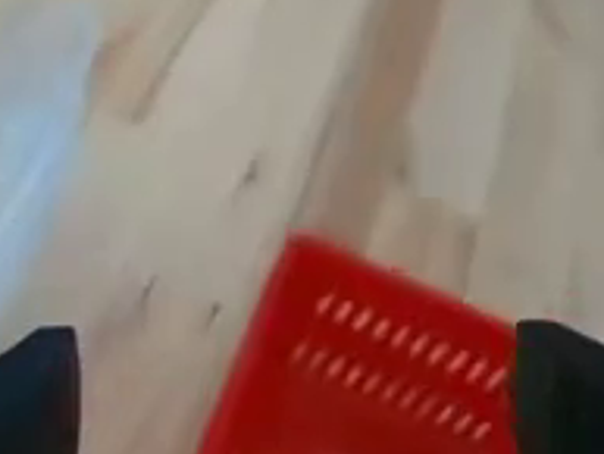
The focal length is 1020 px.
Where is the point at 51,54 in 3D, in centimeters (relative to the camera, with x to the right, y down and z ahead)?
(-11.5, -7.9, 45.2)

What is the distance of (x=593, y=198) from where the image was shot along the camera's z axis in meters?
0.50

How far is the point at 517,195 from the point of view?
0.49 m

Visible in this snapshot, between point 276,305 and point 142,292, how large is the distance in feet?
0.26

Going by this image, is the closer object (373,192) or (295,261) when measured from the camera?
(295,261)

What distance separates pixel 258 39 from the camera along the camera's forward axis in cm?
50.3

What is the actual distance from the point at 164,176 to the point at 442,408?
0.493ft

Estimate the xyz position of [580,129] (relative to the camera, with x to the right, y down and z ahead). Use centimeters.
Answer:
(14.1, -5.0, 53.5)

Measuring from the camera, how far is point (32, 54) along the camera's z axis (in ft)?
1.47

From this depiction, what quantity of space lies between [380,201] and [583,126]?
0.14m

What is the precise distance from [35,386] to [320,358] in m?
0.28

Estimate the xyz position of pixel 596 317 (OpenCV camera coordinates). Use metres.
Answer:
(0.125, 0.039, 0.454)

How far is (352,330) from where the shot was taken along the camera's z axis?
353 mm

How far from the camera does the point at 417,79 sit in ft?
1.70

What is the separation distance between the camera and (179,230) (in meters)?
0.41

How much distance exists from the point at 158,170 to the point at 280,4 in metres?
0.14

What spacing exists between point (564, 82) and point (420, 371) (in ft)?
0.84

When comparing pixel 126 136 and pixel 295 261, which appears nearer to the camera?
pixel 295 261

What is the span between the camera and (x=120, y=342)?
1.220 ft

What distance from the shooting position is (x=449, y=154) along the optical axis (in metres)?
0.49
